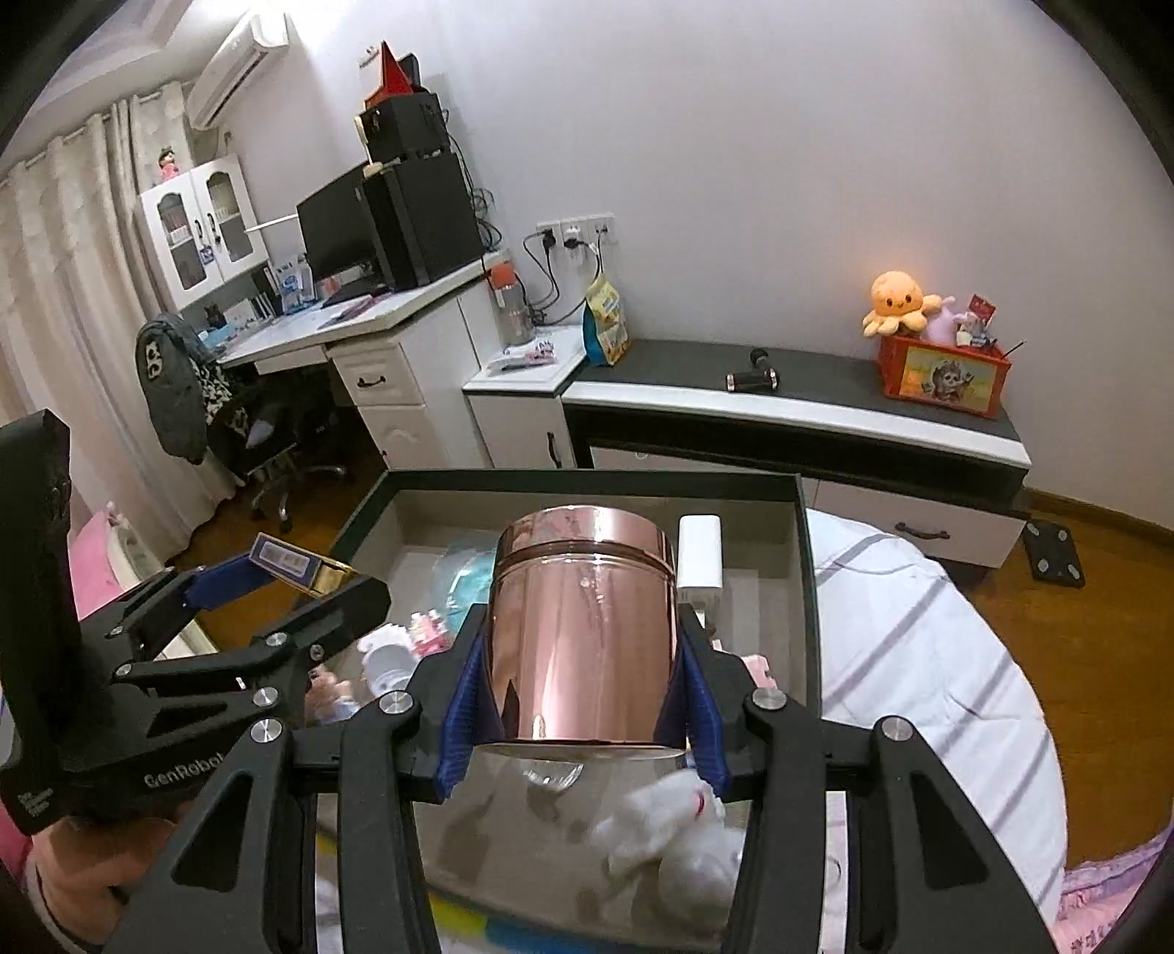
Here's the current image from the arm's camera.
**Question:** Sweeping your eyes across this photo in one direction, from which side, left or right, should you start so that the rose-gold jar is seen before the orange plush?
**Answer:** left

**Question:** Is `depth(the rose-gold jar) - depth(the orange plush)` negative or positive?
**Answer:** negative

**Question:** If the orange plush and the rose-gold jar swapped places, would the orange plush end up closer to the camera than it is now?
**Answer:** yes

**Question:** Is it true that the orange plush is anywhere but the left half of the image?
**Answer:** yes

